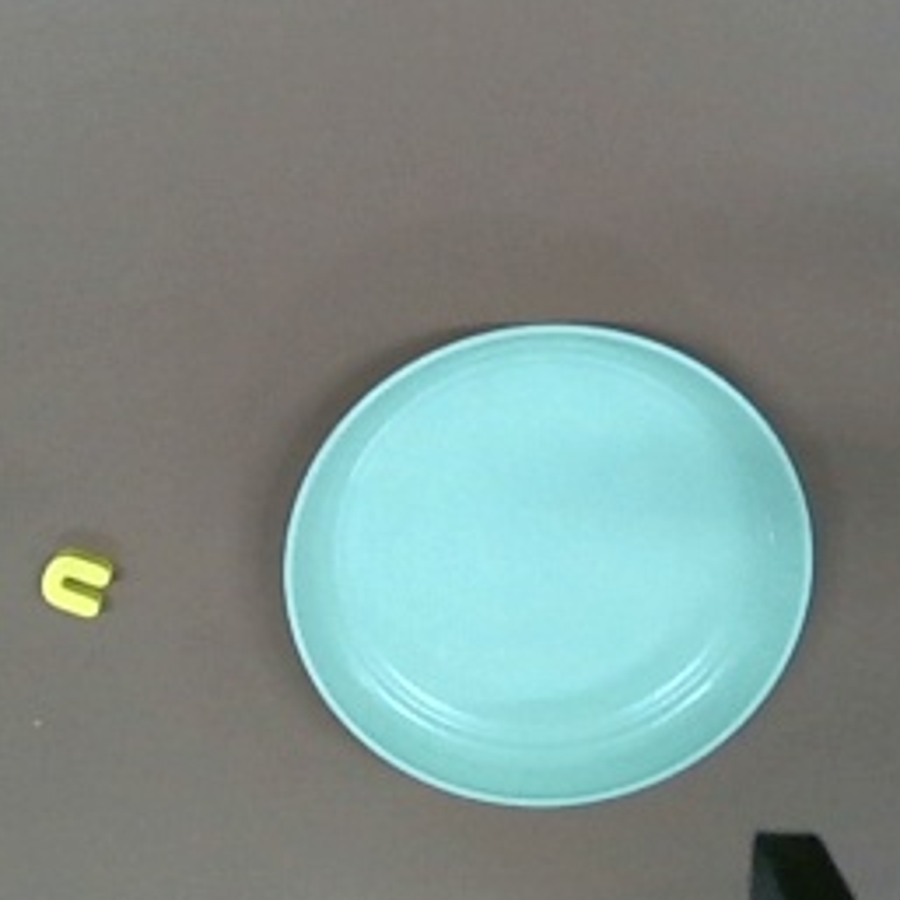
The physical width of the blue plate comes out to 19.7 centimetres.
In this image, the depth of the blue plate is roughly 52.6 centimetres.
